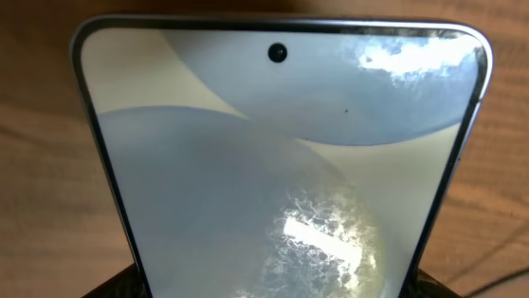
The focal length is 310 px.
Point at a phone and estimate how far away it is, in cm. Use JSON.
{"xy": [281, 124], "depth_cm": 6.1}
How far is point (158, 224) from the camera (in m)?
0.073
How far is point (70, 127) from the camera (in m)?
0.111
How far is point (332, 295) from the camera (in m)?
0.083
